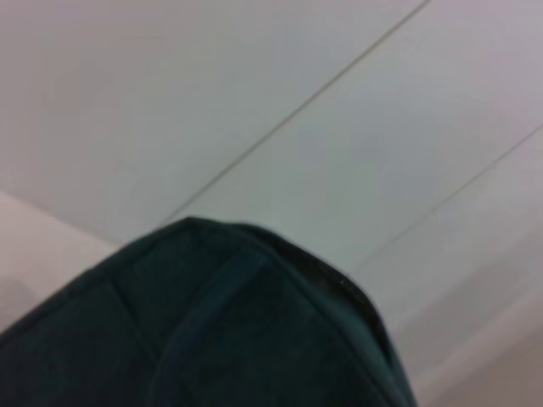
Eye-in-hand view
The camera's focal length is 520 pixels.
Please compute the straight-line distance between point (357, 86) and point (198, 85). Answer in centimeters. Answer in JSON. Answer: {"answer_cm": 18.5}
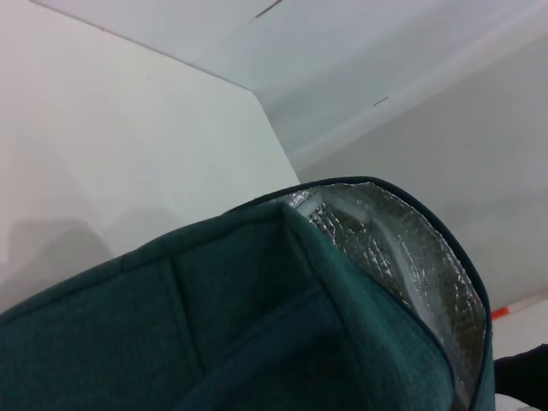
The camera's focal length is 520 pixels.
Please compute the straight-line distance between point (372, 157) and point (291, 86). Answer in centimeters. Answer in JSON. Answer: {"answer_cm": 62.9}
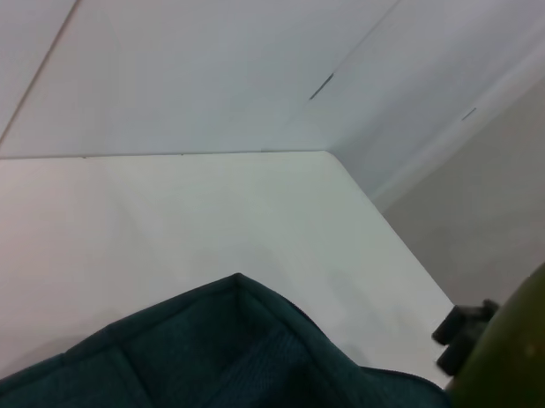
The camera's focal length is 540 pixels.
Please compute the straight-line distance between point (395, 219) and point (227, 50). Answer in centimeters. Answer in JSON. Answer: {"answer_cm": 115.9}
